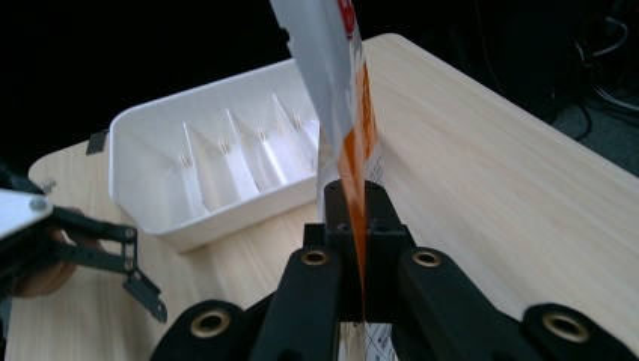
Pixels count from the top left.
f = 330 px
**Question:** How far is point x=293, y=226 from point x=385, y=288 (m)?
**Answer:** My estimate is 0.263 meters.

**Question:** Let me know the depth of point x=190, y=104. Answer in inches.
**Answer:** Roughly 14.1 inches.

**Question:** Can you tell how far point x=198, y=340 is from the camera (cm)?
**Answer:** Close to 5.2 centimeters.

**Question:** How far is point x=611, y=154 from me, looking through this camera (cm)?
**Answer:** It's roughly 122.8 centimeters from the lens.

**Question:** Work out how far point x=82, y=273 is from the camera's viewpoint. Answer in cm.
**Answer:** The depth is 32.7 centimeters.

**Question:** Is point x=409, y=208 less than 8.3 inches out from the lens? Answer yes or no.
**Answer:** No

